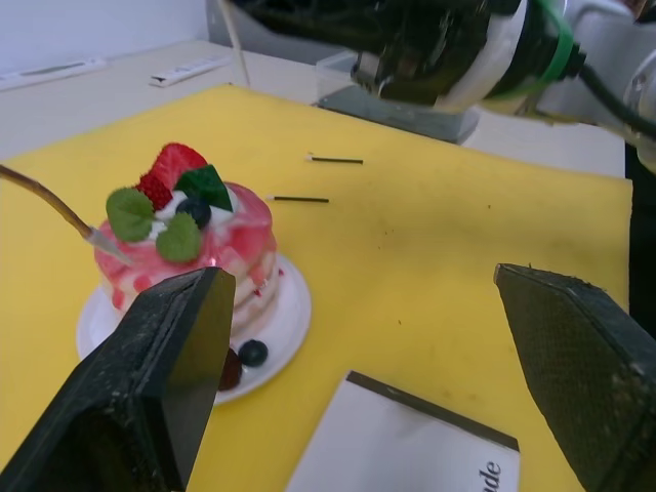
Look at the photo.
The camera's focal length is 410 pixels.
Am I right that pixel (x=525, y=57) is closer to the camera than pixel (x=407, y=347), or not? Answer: yes
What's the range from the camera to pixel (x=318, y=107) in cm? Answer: 54.1
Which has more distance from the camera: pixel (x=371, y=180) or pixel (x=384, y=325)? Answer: pixel (x=371, y=180)
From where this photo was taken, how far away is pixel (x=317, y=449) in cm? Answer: 17.7
